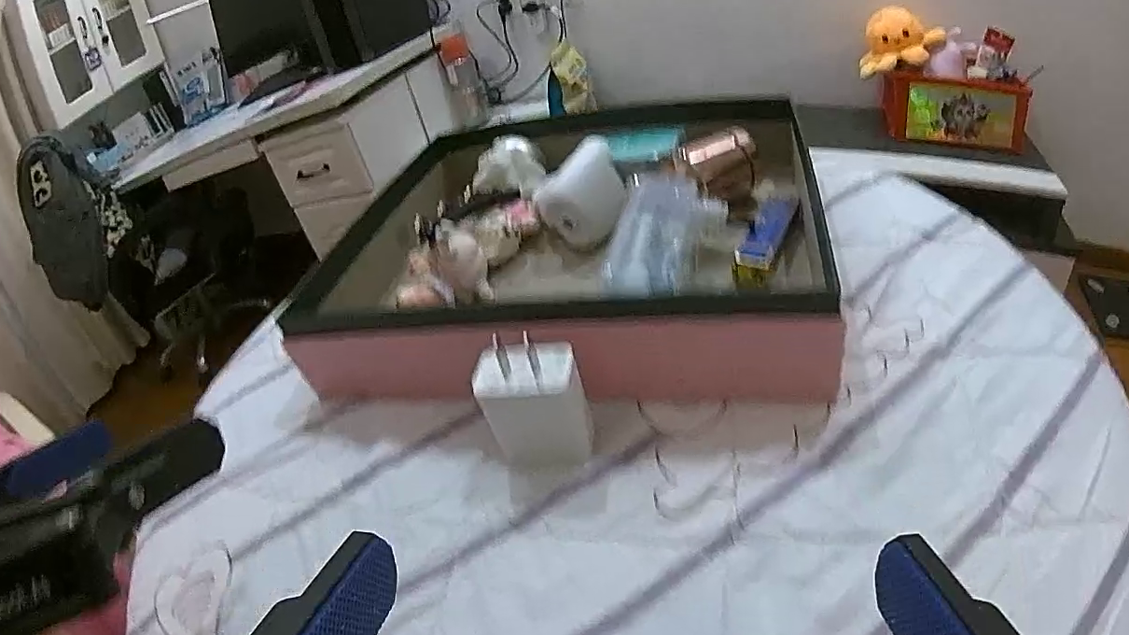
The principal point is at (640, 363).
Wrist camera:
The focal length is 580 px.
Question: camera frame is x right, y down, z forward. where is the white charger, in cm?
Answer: -3.6, 1.1, 22.0

